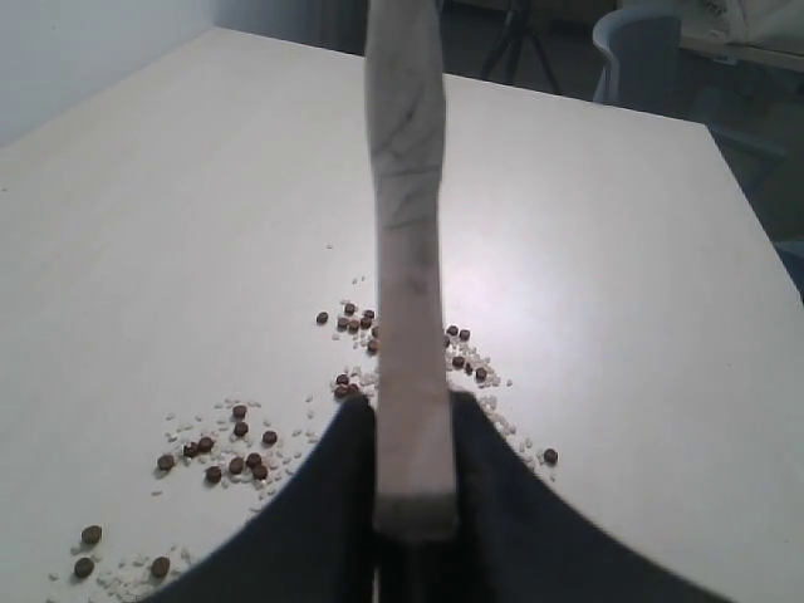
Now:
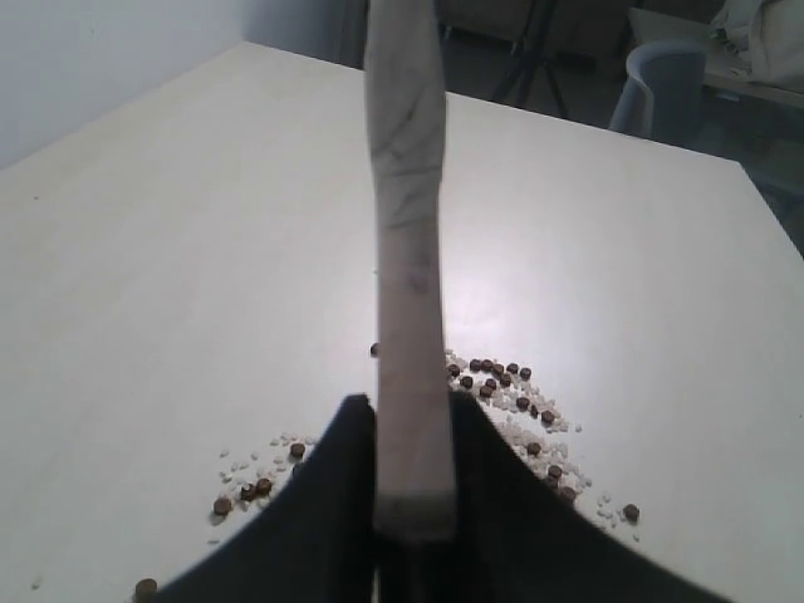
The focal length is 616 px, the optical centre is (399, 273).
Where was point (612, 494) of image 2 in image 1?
[534, 440]
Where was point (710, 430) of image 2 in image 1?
[638, 380]
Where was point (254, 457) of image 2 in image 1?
[198, 419]
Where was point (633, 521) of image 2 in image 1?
[551, 464]
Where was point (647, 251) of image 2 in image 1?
[599, 216]
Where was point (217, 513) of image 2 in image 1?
[161, 468]
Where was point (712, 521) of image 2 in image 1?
[629, 463]
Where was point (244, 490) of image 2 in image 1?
[186, 448]
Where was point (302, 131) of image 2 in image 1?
[266, 114]
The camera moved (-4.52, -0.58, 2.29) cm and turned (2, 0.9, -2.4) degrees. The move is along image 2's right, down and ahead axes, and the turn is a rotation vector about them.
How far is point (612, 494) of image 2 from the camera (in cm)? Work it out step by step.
Match in image 1: (534, 440)
Lens distortion: small
With the camera's turn undone = (534, 440) rotated by (-2, -0.9, 2.4) degrees = (518, 468)
Parallax in x = 518 - 612 = -94 px
Pixels from centre = 518 - 399 = 119 px
Depth = (focal length × move right - pixels from centre × move ahead) / parallax = (616 × (-4.52) - 119 × 2.29) / (-94) = (-2784.32 - 272.51) / (-94) = -3056.83 / (-94) = 32.5 cm
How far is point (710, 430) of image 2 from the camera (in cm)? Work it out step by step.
Match in image 1: (638, 380)
Lens distortion: small
With the camera's turn undone = (638, 380) rotated by (-2, -0.9, 2.4) degrees = (623, 411)
Parallax in x = 623 - 710 = -87 px
Pixels from centre = 623 - 399 = 224 px
Depth = (focal length × move right - pixels from centre × move ahead) / parallax = (616 × (-4.52) - 224 × 2.29) / (-87) = (-2784.32 - 512.96) / (-87) = -3297.28 / (-87) = 37.9 cm
